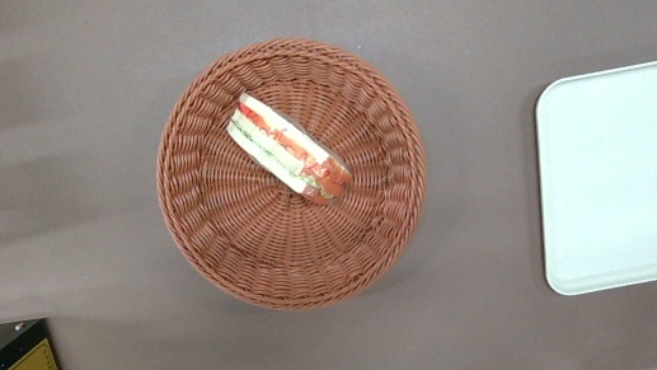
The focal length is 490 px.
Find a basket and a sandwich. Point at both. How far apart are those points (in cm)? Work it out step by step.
Basket: at (201, 202), depth: about 58.3 cm
Sandwich: at (289, 146), depth: about 47.6 cm
Difference across the image: about 11.8 cm
Depth difference = 58.3 - 47.6 = 10.7 cm
Distance = sqrt(difference across the image^2 + depth difference^2) = sqrt(11.8^2 + 10.7^2) = 15.9 cm
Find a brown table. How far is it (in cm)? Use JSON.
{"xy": [291, 369], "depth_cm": 65.7}
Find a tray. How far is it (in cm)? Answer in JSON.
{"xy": [634, 176], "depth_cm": 59.6}
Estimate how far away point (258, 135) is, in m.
0.506
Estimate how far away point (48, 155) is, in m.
0.578
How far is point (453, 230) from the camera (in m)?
0.611
